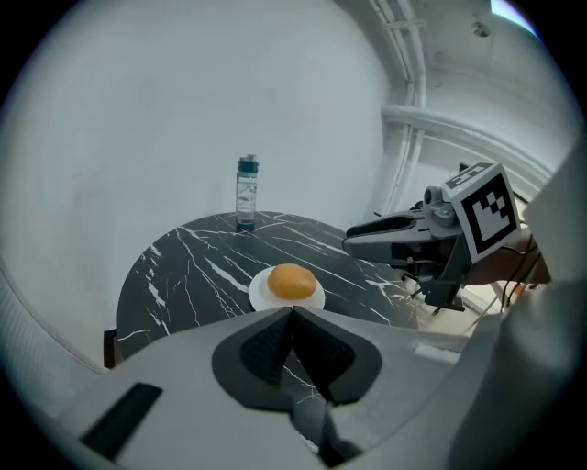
What's the depth to the bun (inches)?
Answer: 9.3 inches
Is the point at (375, 200) less than 50 inches away from where the picture was taken? (Y/N)
Answer: N
